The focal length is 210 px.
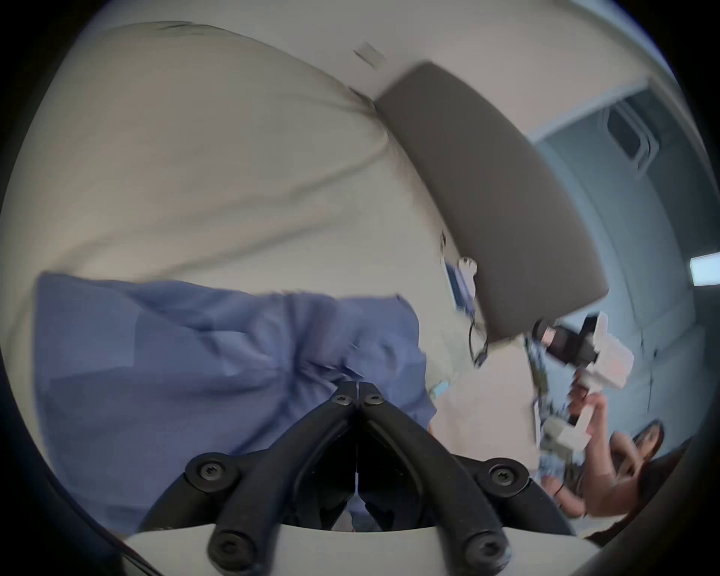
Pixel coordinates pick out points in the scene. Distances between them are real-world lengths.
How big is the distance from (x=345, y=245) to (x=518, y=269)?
0.642 meters

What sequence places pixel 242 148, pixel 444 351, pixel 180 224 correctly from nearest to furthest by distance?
pixel 180 224, pixel 242 148, pixel 444 351

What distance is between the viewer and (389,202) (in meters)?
0.474

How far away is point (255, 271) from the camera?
7.06 inches

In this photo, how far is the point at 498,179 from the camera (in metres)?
0.620

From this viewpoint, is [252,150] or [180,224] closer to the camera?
[180,224]

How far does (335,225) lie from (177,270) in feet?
0.690

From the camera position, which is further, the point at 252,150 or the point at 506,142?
the point at 506,142

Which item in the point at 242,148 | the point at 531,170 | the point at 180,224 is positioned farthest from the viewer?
the point at 531,170

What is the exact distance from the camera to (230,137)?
20.3 centimetres

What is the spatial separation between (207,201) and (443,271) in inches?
22.06

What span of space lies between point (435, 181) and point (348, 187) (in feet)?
2.042

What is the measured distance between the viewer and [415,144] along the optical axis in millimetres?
860

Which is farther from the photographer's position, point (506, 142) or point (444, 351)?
point (506, 142)

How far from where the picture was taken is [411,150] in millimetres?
877

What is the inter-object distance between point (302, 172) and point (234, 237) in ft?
0.563

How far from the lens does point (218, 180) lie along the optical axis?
0.176 meters

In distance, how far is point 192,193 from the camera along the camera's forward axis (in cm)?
15.1

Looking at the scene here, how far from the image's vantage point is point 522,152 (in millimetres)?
539

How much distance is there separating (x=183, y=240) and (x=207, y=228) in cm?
2.6

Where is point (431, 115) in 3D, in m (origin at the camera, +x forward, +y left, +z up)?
(0.781, -0.348, 0.848)

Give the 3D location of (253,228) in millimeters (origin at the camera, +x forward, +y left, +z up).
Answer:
(192, 107, 61)

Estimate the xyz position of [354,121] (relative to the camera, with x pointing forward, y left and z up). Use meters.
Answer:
(0.596, 0.022, 0.583)
